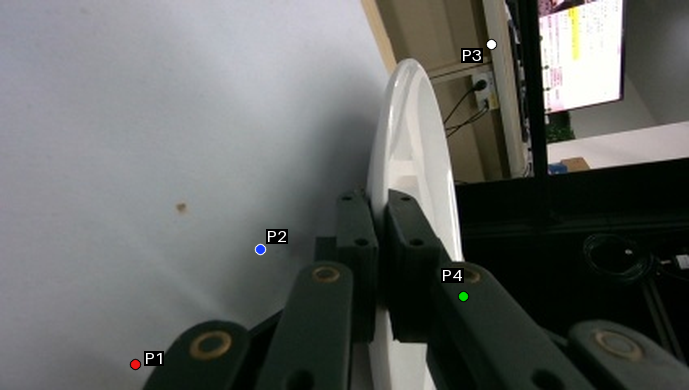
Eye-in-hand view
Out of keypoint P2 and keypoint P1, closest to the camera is keypoint P1.
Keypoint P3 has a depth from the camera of 120.8 centimetres.
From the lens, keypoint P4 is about 6.3 centimetres away.
